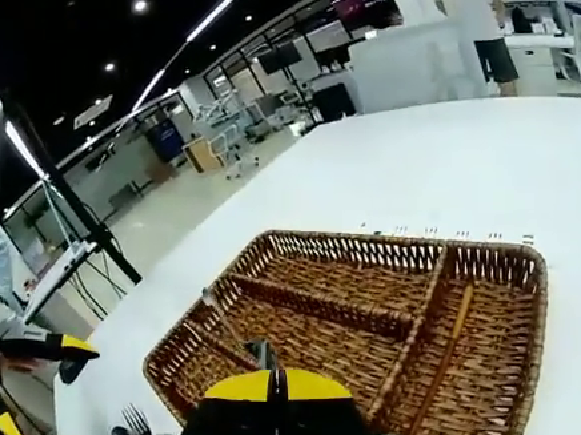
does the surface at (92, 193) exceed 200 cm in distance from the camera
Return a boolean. True
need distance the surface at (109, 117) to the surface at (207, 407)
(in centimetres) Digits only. 673.4
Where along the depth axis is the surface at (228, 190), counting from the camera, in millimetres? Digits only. 3407
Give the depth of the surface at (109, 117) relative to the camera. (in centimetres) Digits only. 502.1
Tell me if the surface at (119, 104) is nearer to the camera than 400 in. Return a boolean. True
